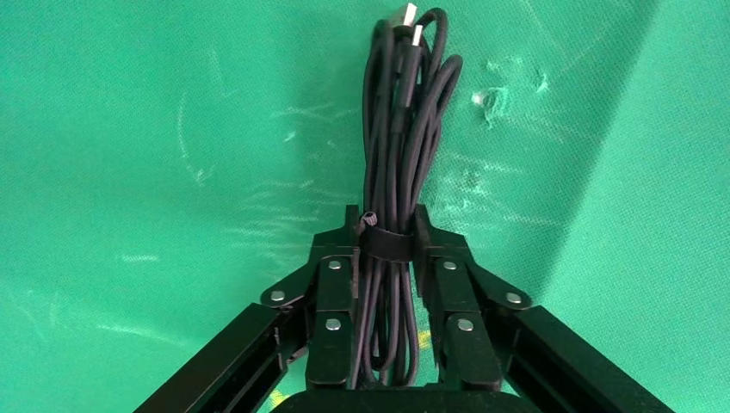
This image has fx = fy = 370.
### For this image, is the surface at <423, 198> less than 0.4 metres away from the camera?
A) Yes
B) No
A) Yes

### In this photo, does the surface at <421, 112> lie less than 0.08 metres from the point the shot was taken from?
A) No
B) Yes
A) No

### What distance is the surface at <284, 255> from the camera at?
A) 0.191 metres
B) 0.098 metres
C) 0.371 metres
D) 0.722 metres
A) 0.191 metres

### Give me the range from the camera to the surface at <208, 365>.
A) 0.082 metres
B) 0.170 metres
A) 0.082 metres

